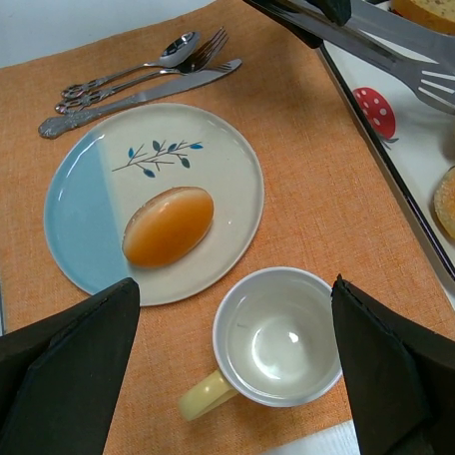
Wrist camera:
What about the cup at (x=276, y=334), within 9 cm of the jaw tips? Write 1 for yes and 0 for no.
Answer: 0
